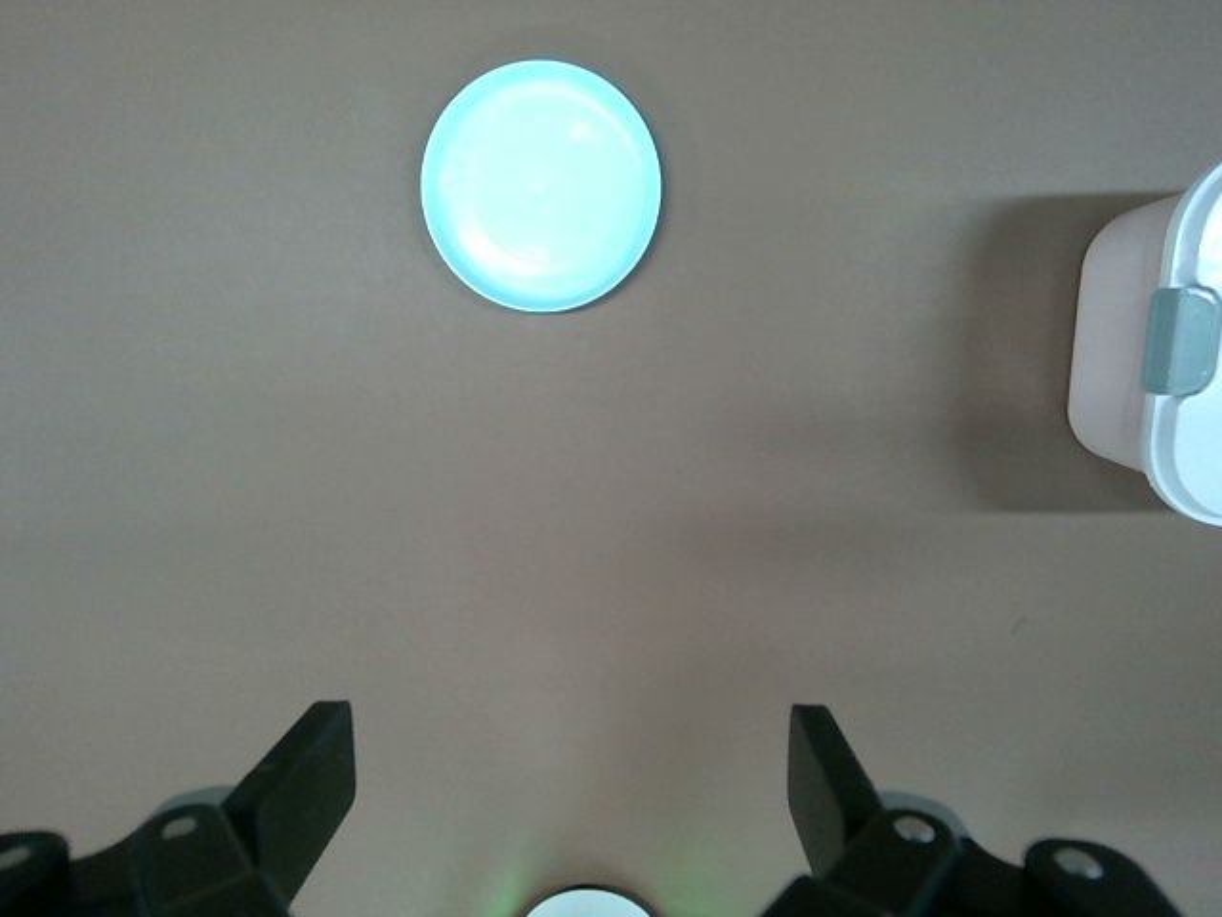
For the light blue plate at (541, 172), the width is 18.3 cm.
